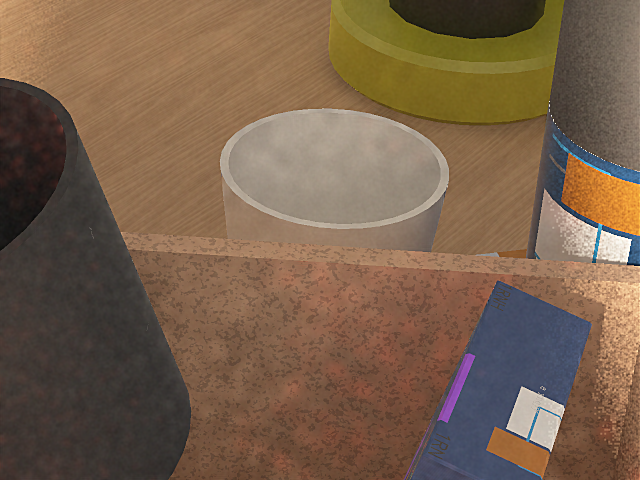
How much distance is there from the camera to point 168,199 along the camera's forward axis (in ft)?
2.570

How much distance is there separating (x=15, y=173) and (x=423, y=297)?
13.8 centimetres

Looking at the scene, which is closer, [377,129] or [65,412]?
[65,412]

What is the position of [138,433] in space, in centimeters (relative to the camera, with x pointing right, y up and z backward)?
(-4.8, -5.1, -45.7)

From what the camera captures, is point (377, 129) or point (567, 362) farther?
point (377, 129)

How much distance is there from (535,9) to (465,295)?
35.5 centimetres

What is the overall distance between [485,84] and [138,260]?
0.339m

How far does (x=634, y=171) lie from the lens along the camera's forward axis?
1.754 feet

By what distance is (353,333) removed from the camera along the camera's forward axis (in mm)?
551

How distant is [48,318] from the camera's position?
417 mm

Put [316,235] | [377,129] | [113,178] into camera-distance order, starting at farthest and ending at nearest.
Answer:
[113,178] > [377,129] > [316,235]

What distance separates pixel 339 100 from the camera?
0.868m

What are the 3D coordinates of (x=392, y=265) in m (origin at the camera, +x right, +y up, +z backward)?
(0.022, -0.008, -0.537)

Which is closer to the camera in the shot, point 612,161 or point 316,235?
point 612,161

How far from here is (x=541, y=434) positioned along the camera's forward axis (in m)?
0.452

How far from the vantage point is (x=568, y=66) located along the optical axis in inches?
21.30

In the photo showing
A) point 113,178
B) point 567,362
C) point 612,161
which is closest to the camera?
point 567,362

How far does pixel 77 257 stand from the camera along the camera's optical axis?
420 mm

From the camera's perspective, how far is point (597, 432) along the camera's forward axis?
1.871 ft

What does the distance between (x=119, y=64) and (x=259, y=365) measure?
36.1 centimetres

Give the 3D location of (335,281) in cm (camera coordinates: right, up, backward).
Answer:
(0.5, -1.3, -54.0)

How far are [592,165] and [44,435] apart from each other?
0.202 meters

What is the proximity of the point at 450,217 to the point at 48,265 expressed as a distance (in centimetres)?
39.3
